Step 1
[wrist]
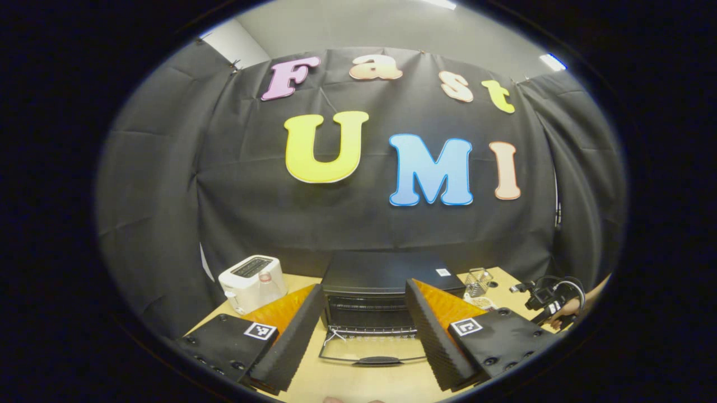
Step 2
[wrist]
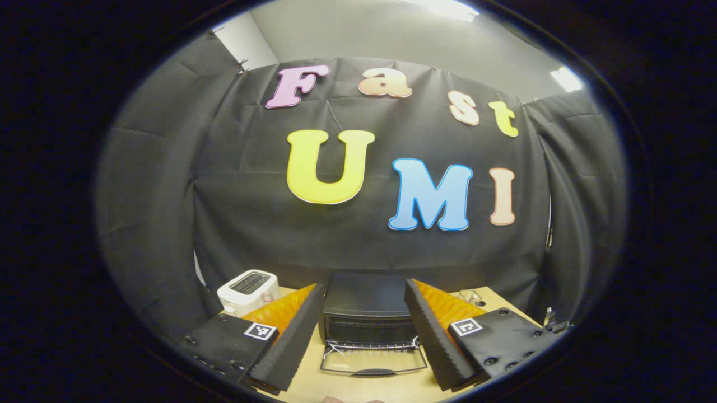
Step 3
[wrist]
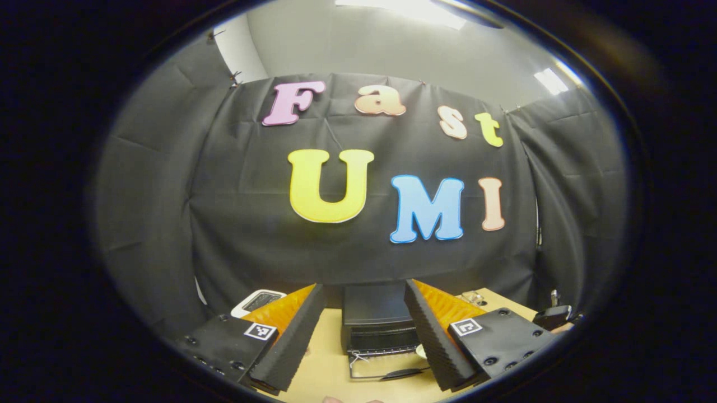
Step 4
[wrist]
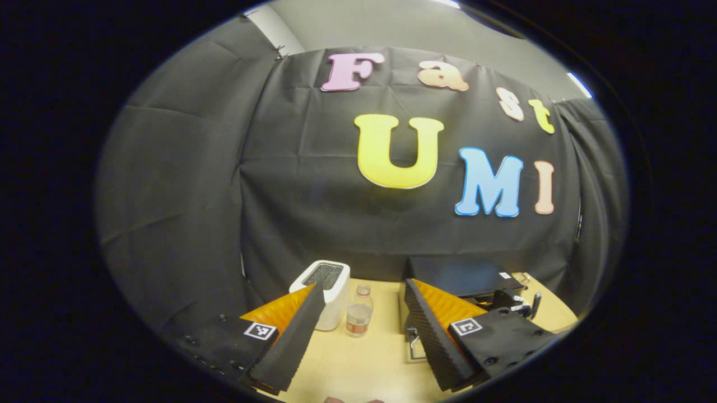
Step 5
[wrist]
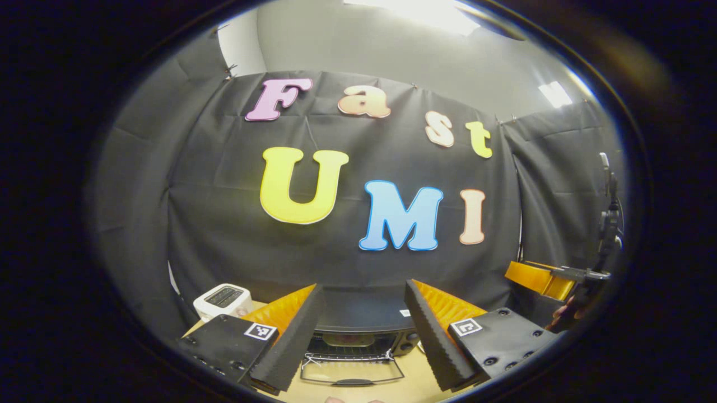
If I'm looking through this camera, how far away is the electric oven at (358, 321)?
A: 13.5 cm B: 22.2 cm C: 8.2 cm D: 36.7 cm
D

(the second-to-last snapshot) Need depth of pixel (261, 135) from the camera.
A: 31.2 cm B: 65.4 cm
B

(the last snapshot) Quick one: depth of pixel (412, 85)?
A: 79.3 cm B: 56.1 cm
A

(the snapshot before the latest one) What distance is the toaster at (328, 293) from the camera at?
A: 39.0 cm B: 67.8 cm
A

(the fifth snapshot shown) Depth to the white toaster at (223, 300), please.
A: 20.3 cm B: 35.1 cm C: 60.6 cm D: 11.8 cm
B

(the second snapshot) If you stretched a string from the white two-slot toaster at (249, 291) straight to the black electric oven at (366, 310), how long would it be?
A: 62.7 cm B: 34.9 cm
B

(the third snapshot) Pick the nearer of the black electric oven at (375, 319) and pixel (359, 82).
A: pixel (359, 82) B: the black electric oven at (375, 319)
B

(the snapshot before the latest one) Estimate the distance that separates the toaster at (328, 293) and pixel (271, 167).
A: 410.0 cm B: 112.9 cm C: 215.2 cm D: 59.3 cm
D

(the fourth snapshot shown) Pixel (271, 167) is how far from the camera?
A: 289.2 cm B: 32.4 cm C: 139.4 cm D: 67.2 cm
D

